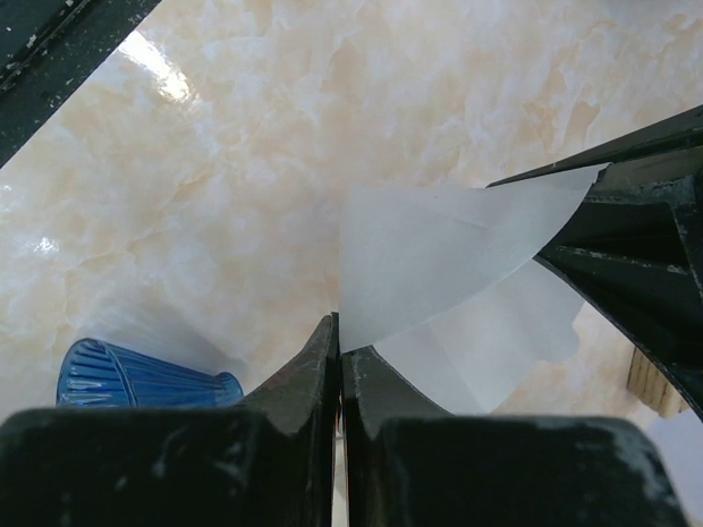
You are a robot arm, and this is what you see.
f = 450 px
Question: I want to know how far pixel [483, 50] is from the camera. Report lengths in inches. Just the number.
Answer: 11.2

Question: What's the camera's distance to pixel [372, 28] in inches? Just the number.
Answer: 9.8

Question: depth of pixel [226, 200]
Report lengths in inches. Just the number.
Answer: 9.6

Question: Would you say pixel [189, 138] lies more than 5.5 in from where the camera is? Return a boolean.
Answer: True

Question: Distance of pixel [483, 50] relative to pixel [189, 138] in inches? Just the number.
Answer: 7.5

